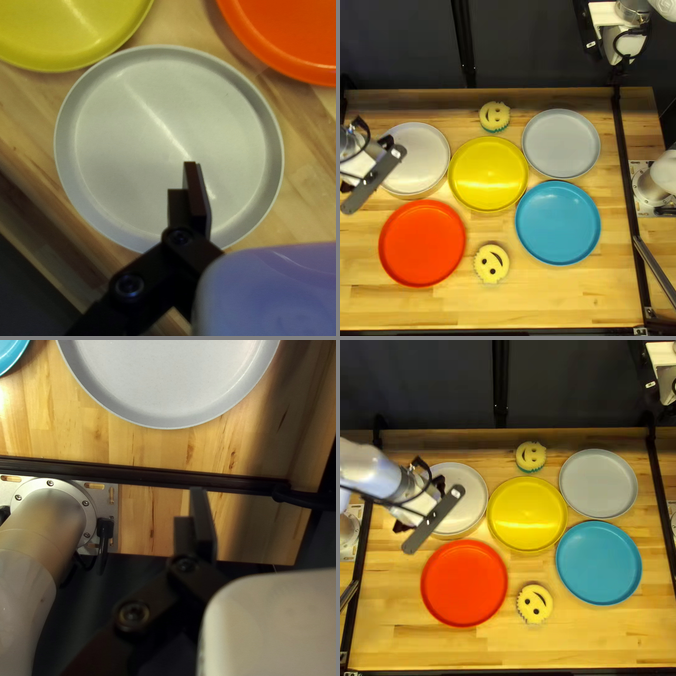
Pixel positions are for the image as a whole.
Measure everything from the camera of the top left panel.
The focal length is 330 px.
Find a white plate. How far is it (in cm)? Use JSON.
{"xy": [157, 137], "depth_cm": 36.9}
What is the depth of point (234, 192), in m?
0.376
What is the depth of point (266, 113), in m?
0.321
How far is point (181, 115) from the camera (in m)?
0.354
